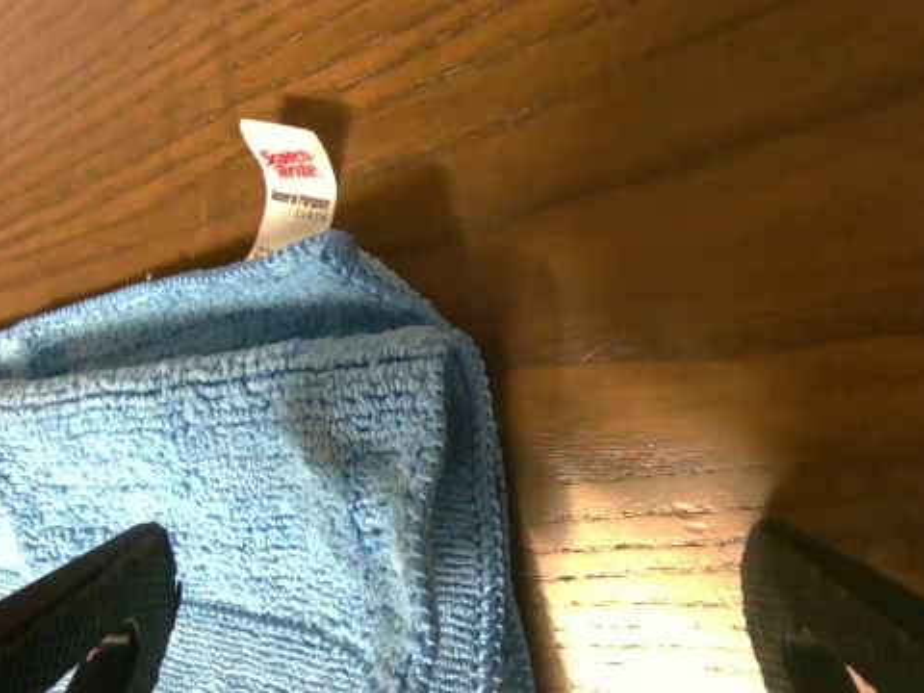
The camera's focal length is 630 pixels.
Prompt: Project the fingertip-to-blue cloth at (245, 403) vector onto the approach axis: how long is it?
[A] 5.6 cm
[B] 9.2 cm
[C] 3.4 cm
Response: [C] 3.4 cm

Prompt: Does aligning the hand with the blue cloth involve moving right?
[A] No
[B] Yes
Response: [A] No

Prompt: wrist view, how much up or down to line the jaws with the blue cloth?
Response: up: 1.0 cm

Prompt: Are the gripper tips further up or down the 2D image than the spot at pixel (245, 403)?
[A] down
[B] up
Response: [A] down

